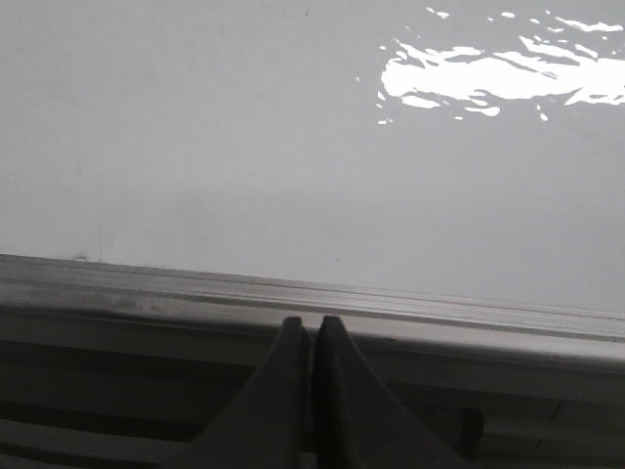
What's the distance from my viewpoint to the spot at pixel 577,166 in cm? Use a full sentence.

The estimated depth of the spot at pixel 577,166 from the camera is 18.7 centimeters.

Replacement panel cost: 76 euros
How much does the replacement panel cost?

76 euros

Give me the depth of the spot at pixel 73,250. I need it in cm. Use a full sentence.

The z-distance from the camera to the spot at pixel 73,250 is 19.6 centimeters.

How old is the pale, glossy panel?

Can't tell from the photo.

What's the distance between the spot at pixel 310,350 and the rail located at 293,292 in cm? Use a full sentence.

The spot at pixel 310,350 and the rail located at 293,292 are 7.3 centimeters apart.

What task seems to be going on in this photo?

No clear task is visible, as the dark gripper is just in front of a metal rail and a pale surface, holding nothing obvious.

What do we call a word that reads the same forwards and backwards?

A word that reads the same in both directions is called a palindrome.

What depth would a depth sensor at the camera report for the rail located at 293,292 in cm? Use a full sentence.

The distance between the camera and the rail located at 293,292 comes out to 18.7 centimeters.

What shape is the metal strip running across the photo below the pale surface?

Long, straight and narrow.

